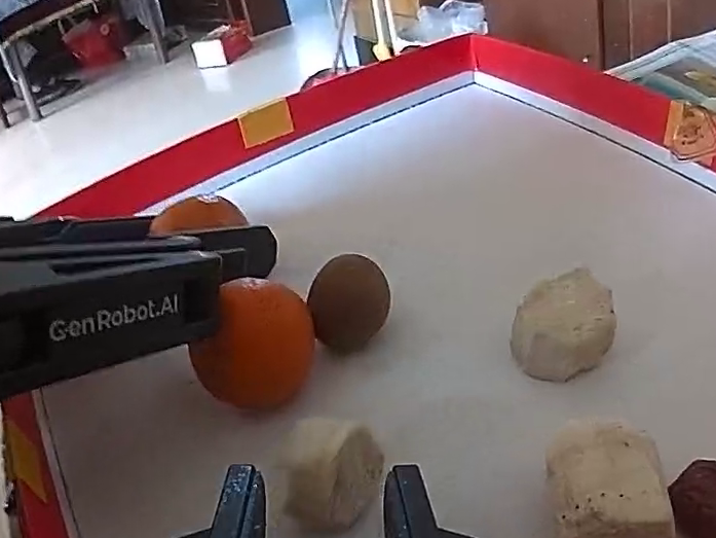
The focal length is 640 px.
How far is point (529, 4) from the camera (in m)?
1.41
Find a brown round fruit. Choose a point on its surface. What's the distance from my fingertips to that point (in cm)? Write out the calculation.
Where the fingertips would meet: at (327, 494), depth: about 12.9 cm
Brown round fruit: at (348, 298), depth: about 16.8 cm
Forward = object depth - fingertip depth = 16.8 - 12.9 = 3.9 cm
Right of the fingertips: about 0.6 cm
Down from the fingertips: about -4.2 cm
Straight-line distance = sqrt(forward^2 + right^2 + down^2) = sqrt(3.9^2 + 0.6^2 + (-4.2)^2) = 5.8 cm
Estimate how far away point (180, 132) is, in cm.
239.4
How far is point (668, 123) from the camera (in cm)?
21.9
